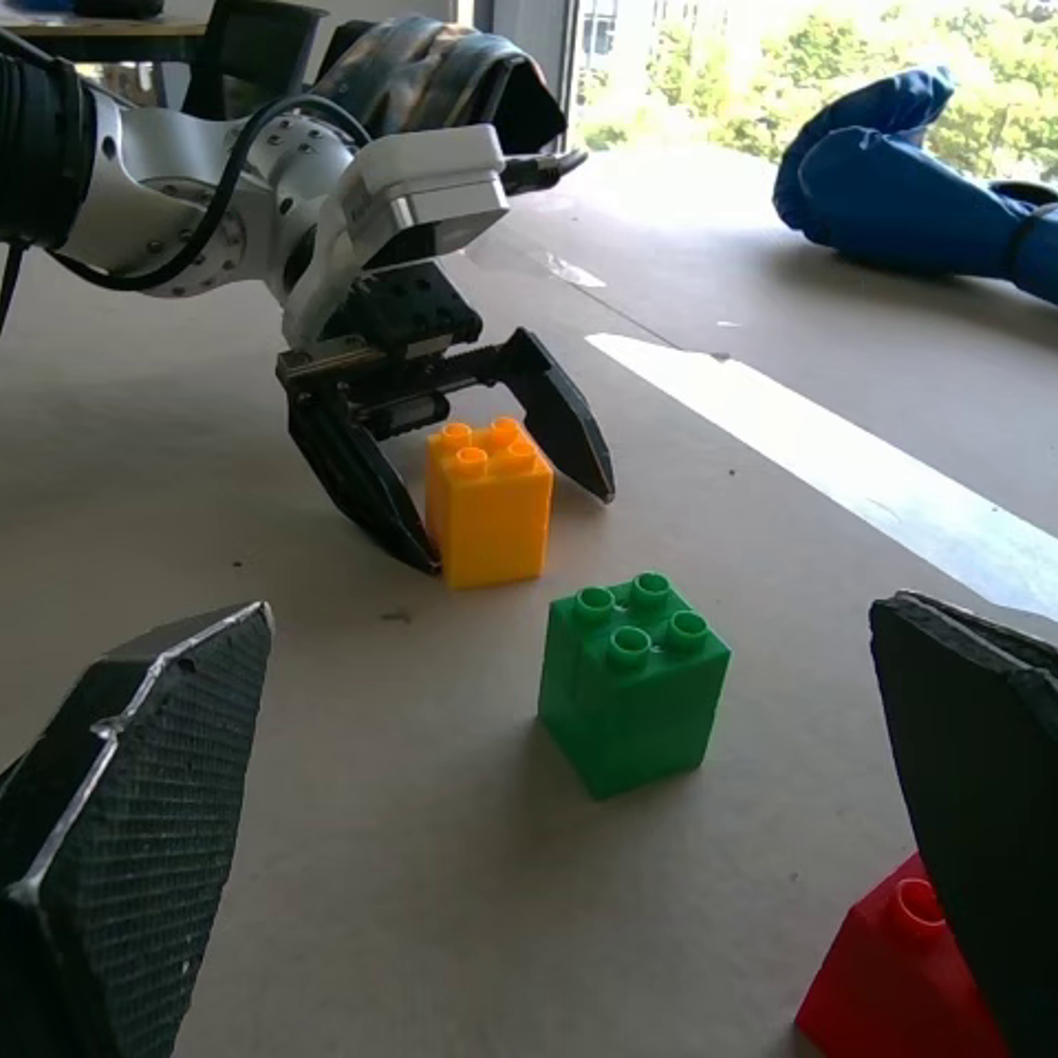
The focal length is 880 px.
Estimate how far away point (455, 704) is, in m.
0.225
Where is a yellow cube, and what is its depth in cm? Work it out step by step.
Position in the image: (486, 474)
Opposite edges: (489, 428), (489, 585)
Size in the image = 585 − 428 = 157 px
Physical size ≈ 4.7 cm
Depth = focal length × physical size / size in the image = 880 × 4.7 / 157 = 26.3 cm
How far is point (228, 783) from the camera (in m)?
0.087
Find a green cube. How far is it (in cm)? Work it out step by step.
Position in the image: (633, 662)
Opposite edges: (603, 589), (666, 775)
Size in the image = √((666 − 603)² + (775 − 589)²) = 196 px
Physical size ≈ 4.6 cm
Depth = focal length × physical size / size in the image = 880 × 4.6 / 196 = 20.7 cm
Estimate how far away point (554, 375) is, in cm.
30.5
